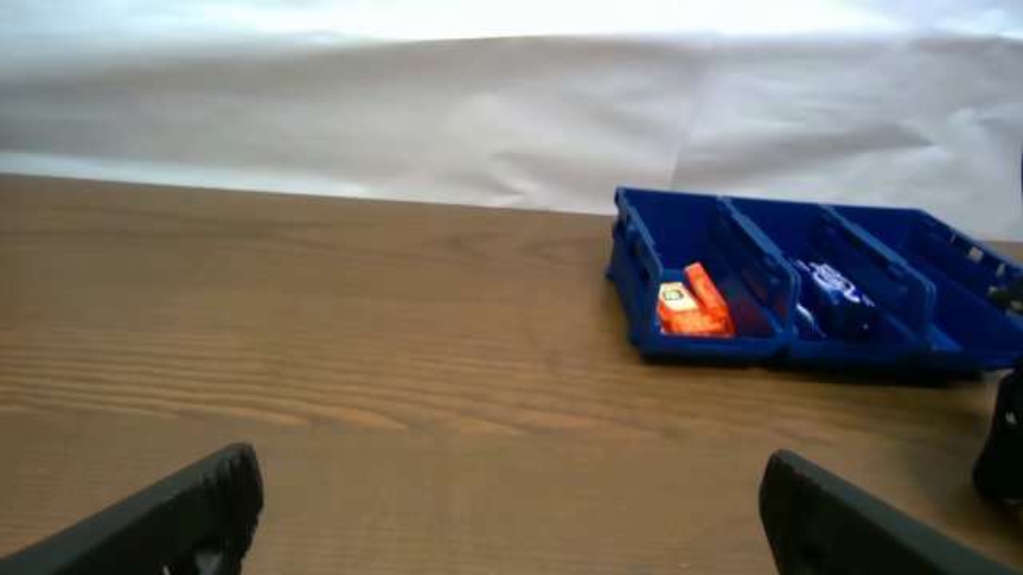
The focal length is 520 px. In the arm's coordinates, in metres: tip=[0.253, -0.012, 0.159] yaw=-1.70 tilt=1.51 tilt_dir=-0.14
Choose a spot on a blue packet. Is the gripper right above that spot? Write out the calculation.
Blue packet: pixel (836, 302)
Spot straight below the gripper: below the picture
Offset right in the picture ≈ 0.256 m
Offset up in the picture ≈ 0.291 m
Picture right, in the arm's axes = (cos(yaw), sin(yaw)) = (cos(-1.70), sin(-1.70)) = (-0.129, -0.992)
Picture up, in the arm's axes = (-sin(yaw), cos(yaw)) = (0.992, -0.129)
Move = offset right * picture right + offset up * picture up = 0.256 * (-0.129, -0.992) + 0.291 * (0.992, -0.129) = (0.256, -0.291) m
New position = tip + move = (0.253, -0.012) + (0.256, -0.291) = (0.509, -0.303) m
Length of the move = sqrt(0.256^2 + (-0.291)^2) = 0.388 m
Lined up (within 0.02 m)? 0.388 >= 0.02, so no
